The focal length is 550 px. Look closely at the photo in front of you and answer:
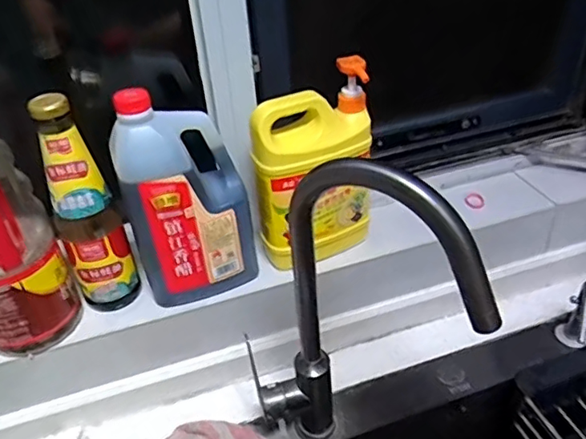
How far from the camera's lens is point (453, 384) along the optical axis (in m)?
0.732

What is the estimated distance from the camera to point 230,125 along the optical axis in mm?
675

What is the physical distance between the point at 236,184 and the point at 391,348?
13.17 inches

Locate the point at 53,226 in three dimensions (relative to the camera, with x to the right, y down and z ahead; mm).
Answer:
(-270, 8, 620)

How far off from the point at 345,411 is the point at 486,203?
36.4 cm

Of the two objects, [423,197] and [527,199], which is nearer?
[423,197]

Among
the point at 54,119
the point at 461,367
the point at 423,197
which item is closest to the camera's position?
the point at 423,197

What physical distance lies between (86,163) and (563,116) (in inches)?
28.76

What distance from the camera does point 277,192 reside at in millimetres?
645

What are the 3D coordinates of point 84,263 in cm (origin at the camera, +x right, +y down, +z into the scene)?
(-23.8, 5.1, 63.0)

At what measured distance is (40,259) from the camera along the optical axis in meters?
0.593

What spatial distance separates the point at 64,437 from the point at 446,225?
53.5 centimetres

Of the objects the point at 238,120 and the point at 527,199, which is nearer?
the point at 238,120

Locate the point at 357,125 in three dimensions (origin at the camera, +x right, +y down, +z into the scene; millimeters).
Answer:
(78, -113, 661)

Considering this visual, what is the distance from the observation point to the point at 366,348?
78.8 cm

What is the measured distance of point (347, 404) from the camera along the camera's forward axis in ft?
2.326

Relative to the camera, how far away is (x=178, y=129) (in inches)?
23.46

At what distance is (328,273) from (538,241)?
12.68 inches

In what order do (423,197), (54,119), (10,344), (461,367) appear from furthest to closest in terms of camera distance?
(461,367) > (10,344) > (54,119) > (423,197)

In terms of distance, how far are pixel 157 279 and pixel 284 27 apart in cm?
35.5

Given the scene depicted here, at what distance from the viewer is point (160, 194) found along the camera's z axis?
0.586 m

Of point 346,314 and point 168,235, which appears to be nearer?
point 168,235

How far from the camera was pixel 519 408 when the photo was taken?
73.3 centimetres
